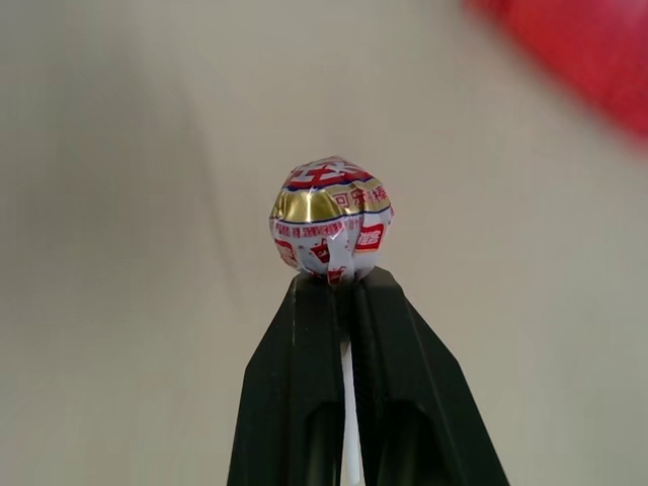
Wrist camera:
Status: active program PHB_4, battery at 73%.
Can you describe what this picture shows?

A dark gripper holds a lollipop in a white, red and gold wrapper above a plain pale surface, with a blurry red object in the top right corner.

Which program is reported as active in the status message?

PHB_4

what's the real distance the spot at (274, 340) to the spot at (362, 279)

approx. 24 millimeters

what is distance of the spot at (293, 227) to the camera

approx. 81 millimeters

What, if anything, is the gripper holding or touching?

The gripper is holding a wrapped lollipop by its white stick.

I want to know how far the spot at (305, 290) is from the camera.

approx. 81 millimeters

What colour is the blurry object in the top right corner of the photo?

Red

From this vantage point, how far off is the lollipop at (330, 218)?

approx. 79 millimeters

